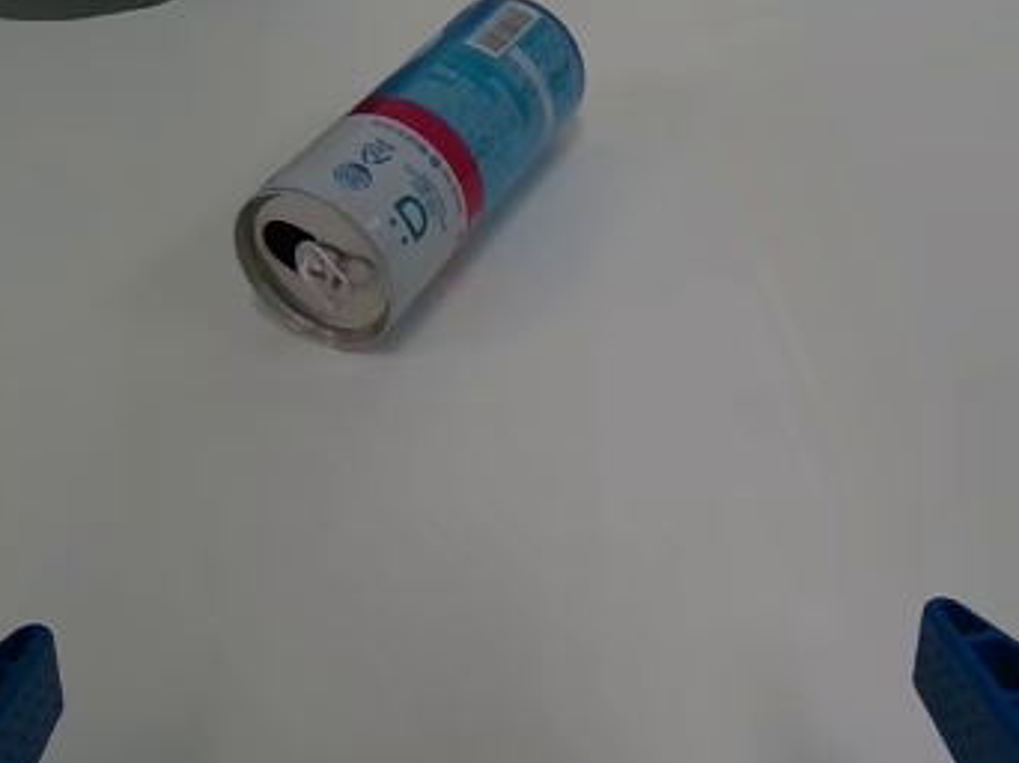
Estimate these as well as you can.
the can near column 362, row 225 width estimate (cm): 4.8
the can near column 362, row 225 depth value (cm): 30.8
